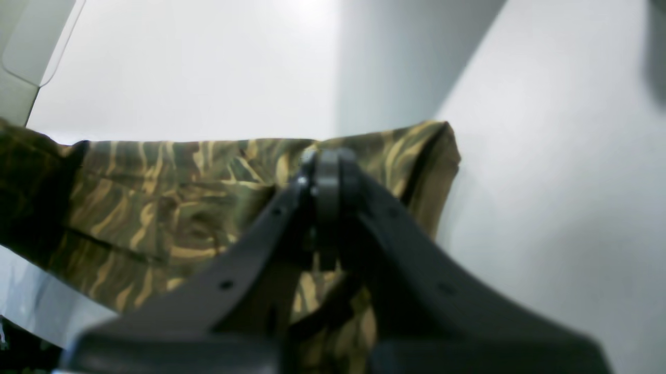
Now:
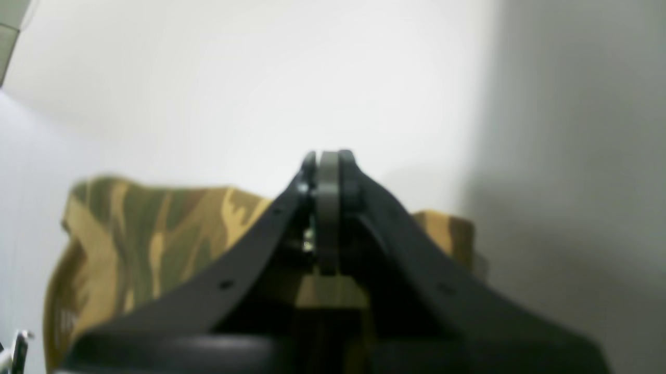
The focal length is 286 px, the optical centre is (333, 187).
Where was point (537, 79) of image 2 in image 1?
[357, 14]
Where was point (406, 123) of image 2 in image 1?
[311, 45]
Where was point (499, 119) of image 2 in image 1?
[346, 32]
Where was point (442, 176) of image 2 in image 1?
[328, 58]
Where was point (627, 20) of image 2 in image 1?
out of view
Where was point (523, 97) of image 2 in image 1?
[353, 22]
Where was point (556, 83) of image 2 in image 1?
[363, 14]
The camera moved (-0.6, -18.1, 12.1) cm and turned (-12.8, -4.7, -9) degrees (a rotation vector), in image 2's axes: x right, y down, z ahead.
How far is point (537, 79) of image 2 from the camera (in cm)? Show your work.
In image 1: (357, 14)
Lens distortion: small
Corrected for the turn = (357, 14) rotated by (12.8, 4.7, 9) degrees = (426, -83)
Shift in y = -83 − 79 = -162 px
Pixels from centre = -83 − 187 = -270 px
Depth = (focal length × move down − pixels from centre × move ahead) ÷ shift = (286 × (-18.1) − (-270) × 12.1) ÷ (-162) = (-5176.6 − (-3267)) ÷ (-162) = -1909.6 ÷ (-162) = 11.8 cm
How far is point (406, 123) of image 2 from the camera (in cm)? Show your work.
In image 1: (311, 45)
Lens distortion: small
Corrected for the turn = (311, 45) rotated by (12.8, 4.7, 9) degrees = (364, -46)
Shift in y = -46 − 123 = -169 px
Pixels from centre = -46 − 187 = -233 px
Depth = (focal length × move down − pixels from centre × move ahead) ÷ shift = (286 × (-18.1) − (-233) × 12.1) ÷ (-169) = (-5176.6 − (-2819.3)) ÷ (-169) = -2357.3 ÷ (-169) = 13.9 cm
